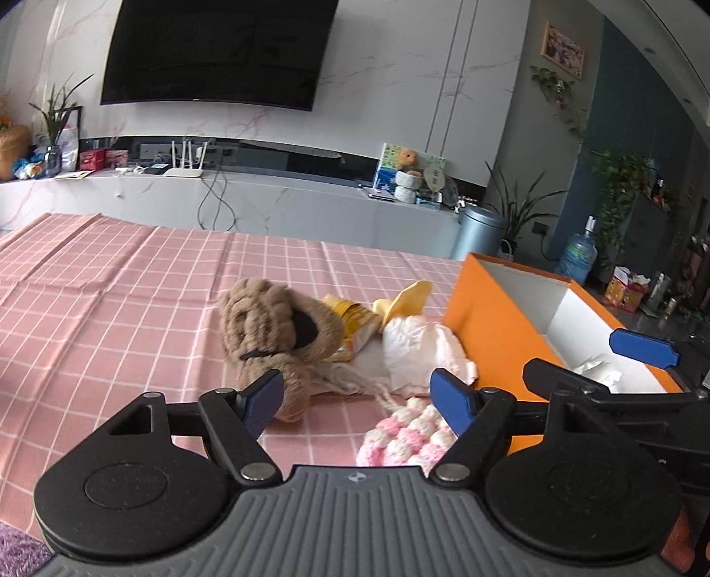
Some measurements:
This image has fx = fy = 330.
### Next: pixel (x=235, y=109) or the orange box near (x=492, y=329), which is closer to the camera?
the orange box near (x=492, y=329)

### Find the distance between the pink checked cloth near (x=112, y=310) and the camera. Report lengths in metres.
0.328 metres

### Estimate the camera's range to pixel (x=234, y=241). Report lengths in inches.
22.7 inches

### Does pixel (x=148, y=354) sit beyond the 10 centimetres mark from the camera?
yes

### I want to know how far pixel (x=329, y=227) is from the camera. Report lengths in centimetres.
162.6 centimetres

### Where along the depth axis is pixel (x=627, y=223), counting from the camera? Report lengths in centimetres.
191.8 centimetres

